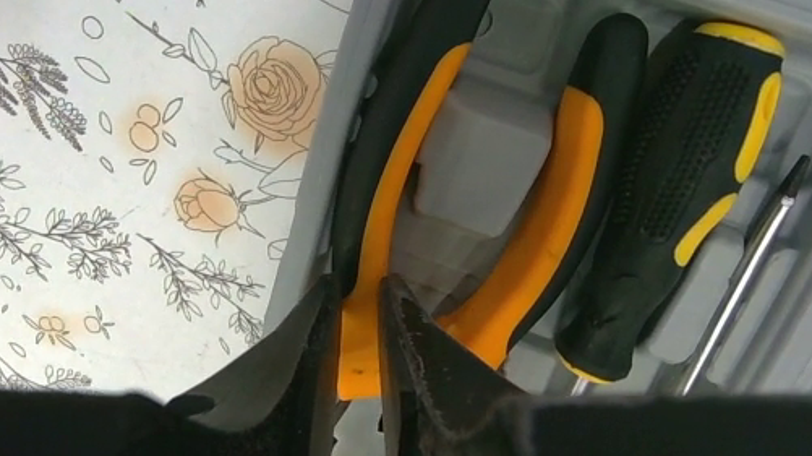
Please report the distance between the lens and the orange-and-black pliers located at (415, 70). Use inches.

~5.0 inches

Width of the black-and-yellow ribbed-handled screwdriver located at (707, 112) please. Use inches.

~0.9 inches

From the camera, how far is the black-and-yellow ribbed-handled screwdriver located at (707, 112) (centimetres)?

~12.8 centimetres

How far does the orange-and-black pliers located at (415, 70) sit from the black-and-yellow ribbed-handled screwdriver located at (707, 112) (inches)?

~2.4 inches

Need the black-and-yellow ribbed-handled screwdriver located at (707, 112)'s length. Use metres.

~0.084 metres

